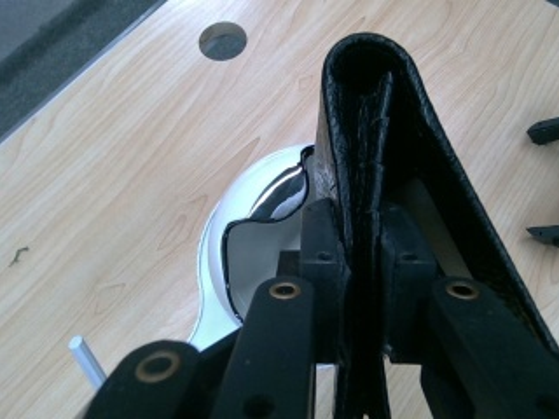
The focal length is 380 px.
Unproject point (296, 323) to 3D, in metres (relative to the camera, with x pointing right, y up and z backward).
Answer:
(0.003, -0.019, -0.064)

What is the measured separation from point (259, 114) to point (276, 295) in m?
0.309

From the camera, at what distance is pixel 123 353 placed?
303mm

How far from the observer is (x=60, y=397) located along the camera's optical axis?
0.976 feet

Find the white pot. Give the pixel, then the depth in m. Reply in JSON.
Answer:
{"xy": [220, 254], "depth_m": 0.214}

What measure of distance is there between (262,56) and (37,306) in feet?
0.984

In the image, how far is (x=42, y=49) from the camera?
46.31 inches

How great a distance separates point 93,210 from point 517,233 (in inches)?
14.41

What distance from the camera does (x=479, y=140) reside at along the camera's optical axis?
33.3cm

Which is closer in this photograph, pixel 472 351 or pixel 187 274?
pixel 472 351

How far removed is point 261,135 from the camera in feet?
1.163

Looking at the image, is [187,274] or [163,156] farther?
[163,156]

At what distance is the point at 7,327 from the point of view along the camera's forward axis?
0.318 m

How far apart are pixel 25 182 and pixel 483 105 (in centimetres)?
42.9

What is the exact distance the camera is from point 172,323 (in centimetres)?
30.6

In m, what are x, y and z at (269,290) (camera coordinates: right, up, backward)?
(-0.002, -0.016, -0.073)

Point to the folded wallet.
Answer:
(379, 112)

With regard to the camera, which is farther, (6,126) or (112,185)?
(6,126)

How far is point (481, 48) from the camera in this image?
1.195 ft
